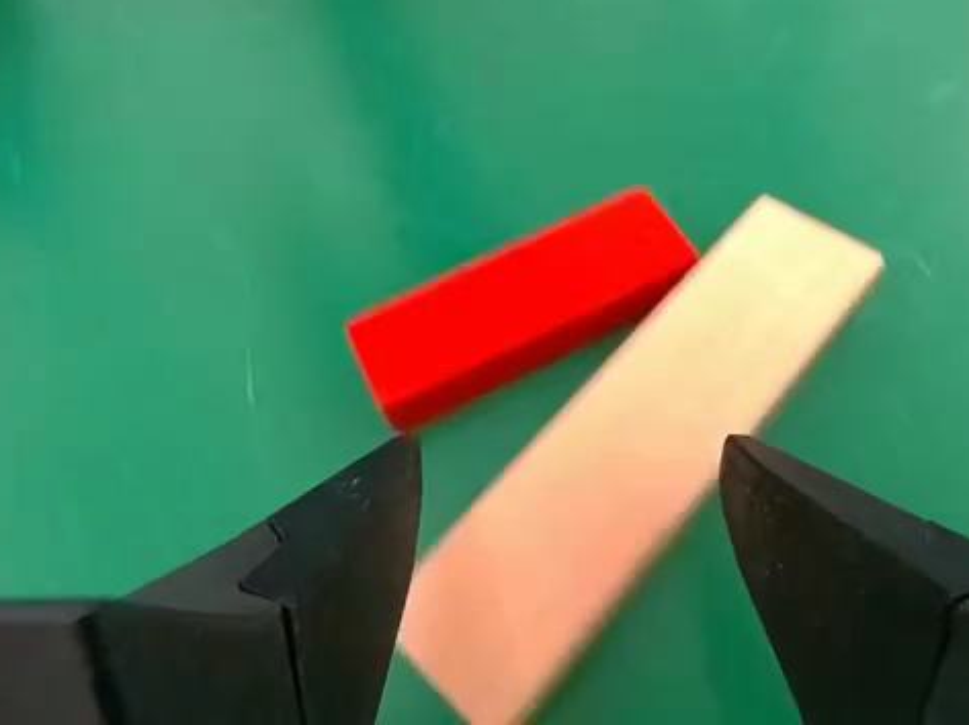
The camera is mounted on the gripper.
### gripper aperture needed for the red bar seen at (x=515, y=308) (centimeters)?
Maybe 2.7 centimetres.

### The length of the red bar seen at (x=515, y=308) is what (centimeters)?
Maybe 7.4 centimetres.

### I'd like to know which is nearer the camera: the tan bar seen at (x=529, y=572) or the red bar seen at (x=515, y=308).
The tan bar is closer to the camera.

